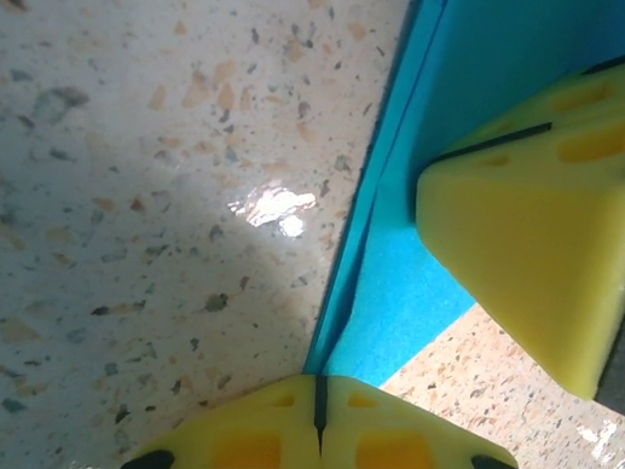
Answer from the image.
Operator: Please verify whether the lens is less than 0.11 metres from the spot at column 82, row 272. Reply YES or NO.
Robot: YES.
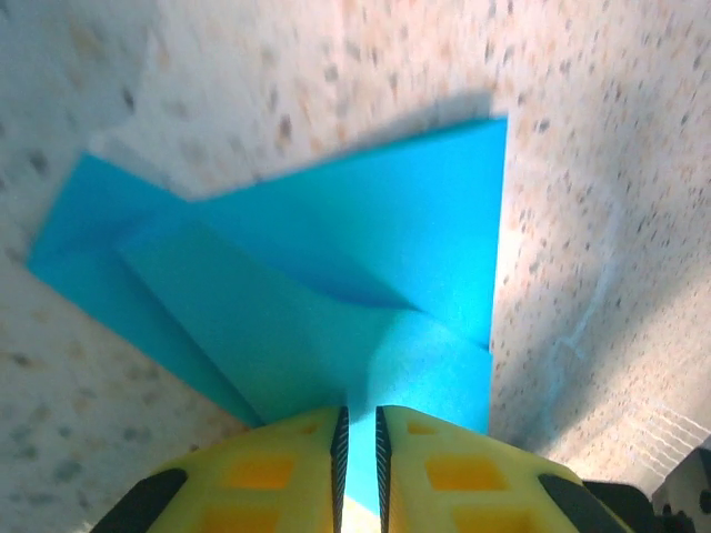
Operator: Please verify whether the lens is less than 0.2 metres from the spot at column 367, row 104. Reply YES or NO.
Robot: YES.
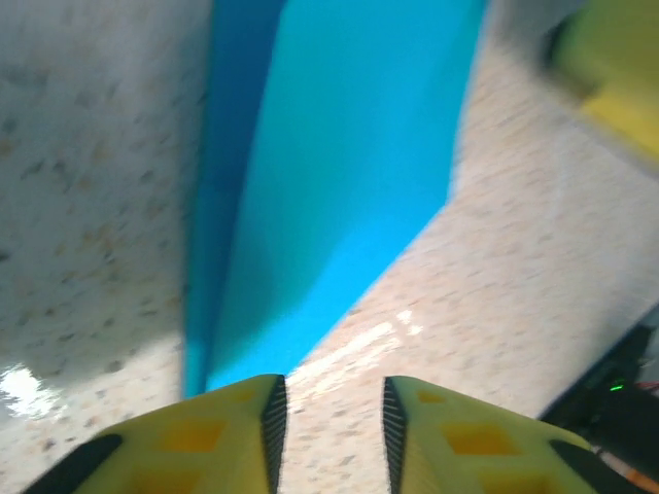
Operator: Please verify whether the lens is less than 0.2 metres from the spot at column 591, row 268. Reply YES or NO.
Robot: NO.
